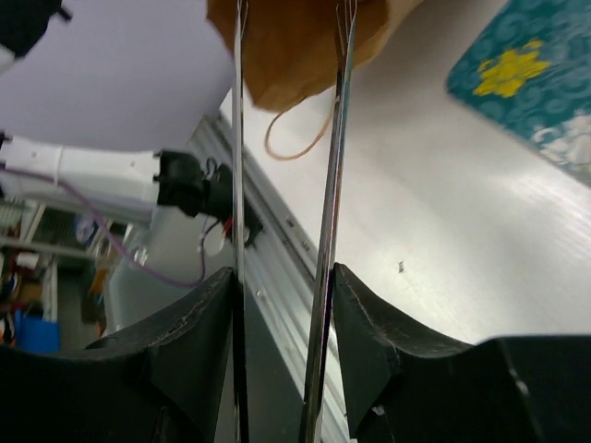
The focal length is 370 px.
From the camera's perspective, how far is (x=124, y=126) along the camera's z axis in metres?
0.77

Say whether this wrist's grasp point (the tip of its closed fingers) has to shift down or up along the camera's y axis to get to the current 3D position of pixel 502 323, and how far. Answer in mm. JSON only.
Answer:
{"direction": "down", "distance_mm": 66}

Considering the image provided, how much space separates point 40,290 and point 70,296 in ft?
0.93

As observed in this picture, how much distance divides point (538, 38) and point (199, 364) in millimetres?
415

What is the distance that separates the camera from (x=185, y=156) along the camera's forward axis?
22.88 inches

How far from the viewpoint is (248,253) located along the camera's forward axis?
23.40 inches

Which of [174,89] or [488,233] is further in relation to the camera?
[174,89]

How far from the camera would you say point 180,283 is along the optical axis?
72.2 centimetres

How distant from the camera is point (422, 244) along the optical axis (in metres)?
0.38

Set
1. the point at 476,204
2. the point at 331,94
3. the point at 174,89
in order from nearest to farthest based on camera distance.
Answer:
the point at 476,204 < the point at 331,94 < the point at 174,89

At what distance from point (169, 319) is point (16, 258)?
2.72 m

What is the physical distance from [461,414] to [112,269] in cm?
112.0

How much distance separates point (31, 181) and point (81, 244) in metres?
2.17

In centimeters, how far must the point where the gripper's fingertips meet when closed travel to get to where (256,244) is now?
44.2

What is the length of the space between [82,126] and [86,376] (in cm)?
82.9

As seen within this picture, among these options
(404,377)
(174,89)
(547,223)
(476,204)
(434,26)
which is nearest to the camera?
(404,377)

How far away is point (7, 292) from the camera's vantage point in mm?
2088

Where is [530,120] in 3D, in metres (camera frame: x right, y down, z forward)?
(0.213, -0.095, 0.330)

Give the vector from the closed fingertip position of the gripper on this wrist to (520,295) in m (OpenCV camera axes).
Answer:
(0.194, 0.042, 0.156)

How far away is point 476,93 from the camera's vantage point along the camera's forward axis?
1.227 feet

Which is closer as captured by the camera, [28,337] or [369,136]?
[369,136]

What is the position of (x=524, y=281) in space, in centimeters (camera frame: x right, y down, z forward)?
(19.3, 4.9, 30.6)

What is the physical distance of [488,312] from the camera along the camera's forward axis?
1.053 feet

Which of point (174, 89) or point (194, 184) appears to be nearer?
point (194, 184)

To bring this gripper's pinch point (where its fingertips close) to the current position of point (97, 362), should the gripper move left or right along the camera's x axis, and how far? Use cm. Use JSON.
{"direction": "left", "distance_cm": 1.9}

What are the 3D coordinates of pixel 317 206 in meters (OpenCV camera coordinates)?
(0.028, -0.025, 0.509)

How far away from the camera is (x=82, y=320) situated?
236.9 centimetres
